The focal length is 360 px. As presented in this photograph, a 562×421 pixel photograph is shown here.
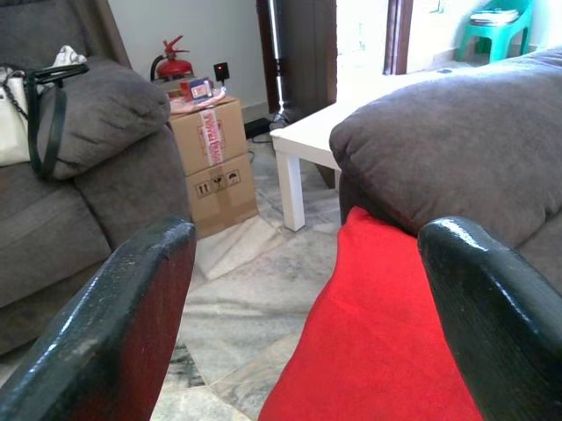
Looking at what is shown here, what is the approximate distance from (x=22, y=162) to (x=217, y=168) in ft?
1.591

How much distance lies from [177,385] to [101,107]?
0.602m

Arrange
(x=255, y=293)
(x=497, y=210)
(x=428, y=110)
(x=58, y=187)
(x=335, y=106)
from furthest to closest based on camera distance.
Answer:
1. (x=335, y=106)
2. (x=255, y=293)
3. (x=58, y=187)
4. (x=428, y=110)
5. (x=497, y=210)

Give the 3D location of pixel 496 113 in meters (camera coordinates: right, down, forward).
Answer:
(0.276, -0.123, 0.458)

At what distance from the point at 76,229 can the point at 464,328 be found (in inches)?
31.65

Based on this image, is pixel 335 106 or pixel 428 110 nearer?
pixel 428 110

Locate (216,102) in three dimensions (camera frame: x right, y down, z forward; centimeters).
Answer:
(-19.3, -30.9, 103.0)

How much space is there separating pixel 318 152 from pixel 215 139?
1.080ft

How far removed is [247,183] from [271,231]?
0.175m

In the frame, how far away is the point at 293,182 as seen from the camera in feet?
3.426

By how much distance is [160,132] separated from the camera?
0.772 m

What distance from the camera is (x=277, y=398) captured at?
48.1 centimetres

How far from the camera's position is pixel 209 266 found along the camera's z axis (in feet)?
3.485

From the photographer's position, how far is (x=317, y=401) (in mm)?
425

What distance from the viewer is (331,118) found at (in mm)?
1027

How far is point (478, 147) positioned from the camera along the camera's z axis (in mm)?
420

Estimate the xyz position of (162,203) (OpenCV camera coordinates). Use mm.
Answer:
(-284, -13, 840)

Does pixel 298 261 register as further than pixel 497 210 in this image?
Yes

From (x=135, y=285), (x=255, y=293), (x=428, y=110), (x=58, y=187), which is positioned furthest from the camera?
(x=255, y=293)

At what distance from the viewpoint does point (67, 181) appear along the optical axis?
0.721m

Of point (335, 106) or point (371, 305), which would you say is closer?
point (371, 305)

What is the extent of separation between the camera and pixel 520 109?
0.473 metres

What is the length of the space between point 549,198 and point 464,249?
456 mm
